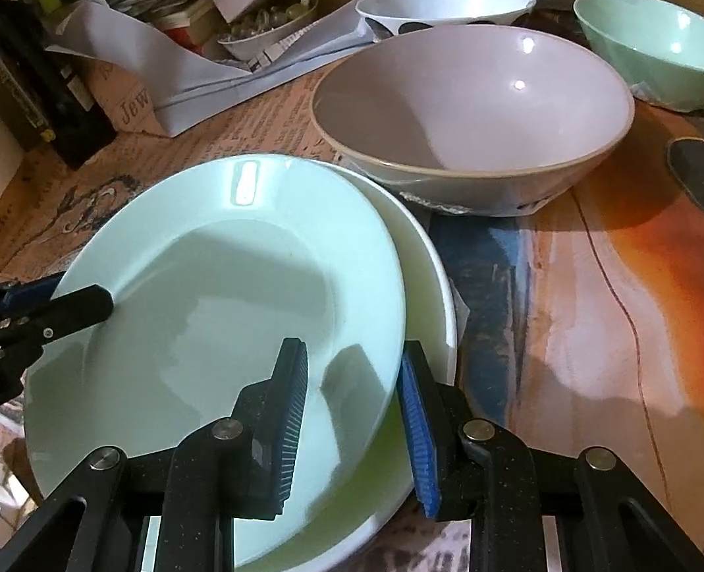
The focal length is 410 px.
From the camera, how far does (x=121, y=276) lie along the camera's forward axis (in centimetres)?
16.2

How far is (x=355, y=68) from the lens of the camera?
0.688 ft

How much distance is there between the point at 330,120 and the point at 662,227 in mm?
167

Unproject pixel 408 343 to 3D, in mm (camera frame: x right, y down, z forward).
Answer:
(15, 15, 106)

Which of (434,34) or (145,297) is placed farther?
(434,34)

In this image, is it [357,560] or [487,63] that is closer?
[357,560]

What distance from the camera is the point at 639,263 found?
0.469 ft

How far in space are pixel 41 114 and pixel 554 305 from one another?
0.45m

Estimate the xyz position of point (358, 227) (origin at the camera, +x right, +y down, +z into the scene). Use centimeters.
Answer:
(0.2, -1.8, 12.6)

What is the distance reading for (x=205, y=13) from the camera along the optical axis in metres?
0.32

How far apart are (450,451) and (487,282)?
0.10 metres

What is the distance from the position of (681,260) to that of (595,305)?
0.174ft

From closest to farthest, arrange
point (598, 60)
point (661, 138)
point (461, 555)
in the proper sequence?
point (461, 555) → point (598, 60) → point (661, 138)

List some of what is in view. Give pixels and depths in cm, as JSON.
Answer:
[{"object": "dark bottle", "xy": [29, 68], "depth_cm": 25.5}, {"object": "mint plate", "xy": [227, 292], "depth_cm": 14.7}, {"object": "small mint bowl", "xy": [662, 49], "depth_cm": 21.9}, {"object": "white plate", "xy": [428, 266], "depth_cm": 12.3}, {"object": "pinkish-grey bowl", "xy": [471, 114], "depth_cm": 22.9}]

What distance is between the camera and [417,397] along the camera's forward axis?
0.289 ft

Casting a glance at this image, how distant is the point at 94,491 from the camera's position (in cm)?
5.5

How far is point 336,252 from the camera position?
13.4 centimetres

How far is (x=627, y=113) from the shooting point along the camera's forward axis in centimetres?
12.5
